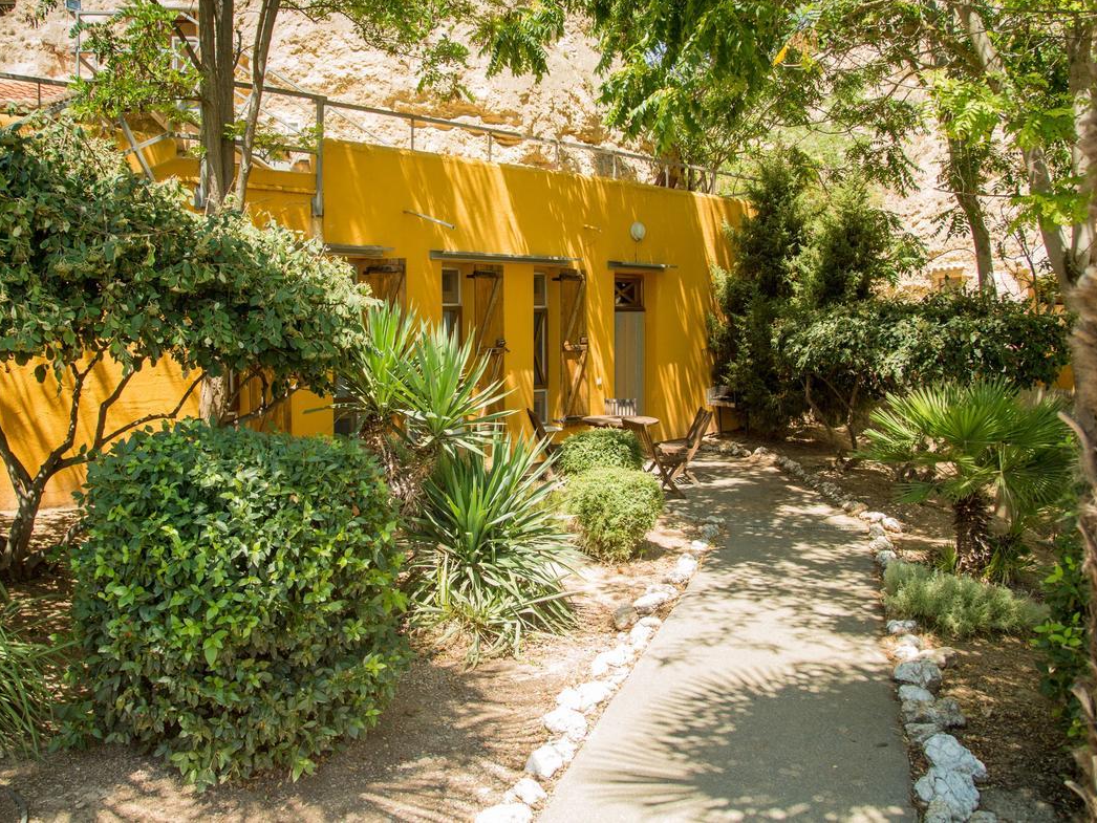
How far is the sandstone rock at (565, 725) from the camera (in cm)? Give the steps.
Edge pixels: (542, 717), (587, 727)
Real span ≈ 22.8 cm
Apparent span = √((587 - 542)² + (727 - 717)²) = 46 px
Focal length ≈ 870 px
Depth = focal length · real span / apparent span = 870 · 22.8 / 46 = 431.2 cm
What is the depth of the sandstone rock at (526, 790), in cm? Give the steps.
Edge pixels: (520, 779), (543, 802)
Real span ≈ 13.8 cm
Apparent span = √((543 - 520)² + (802 - 779)²) = 33 px
Depth = focal length · real span / apparent span = 870 · 13.8 / 33 = 363.8 cm
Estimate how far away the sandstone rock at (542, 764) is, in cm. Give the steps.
Edge pixels: (527, 773), (555, 746)
Real span ≈ 17.6 cm
Apparent span = √((555 - 527)² + (773 - 746)²) = 39 px
Depth = focal length · real span / apparent span = 870 · 17.6 / 39 = 392.6 cm
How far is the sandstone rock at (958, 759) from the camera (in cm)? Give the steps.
Edge pixels: (922, 748), (985, 768)
Real span ≈ 29.2 cm
Apparent span = √((985 - 922)² + (768 - 748)²) = 66 px
Depth = focal length · real span / apparent span = 870 · 29.2 / 66 = 384.9 cm
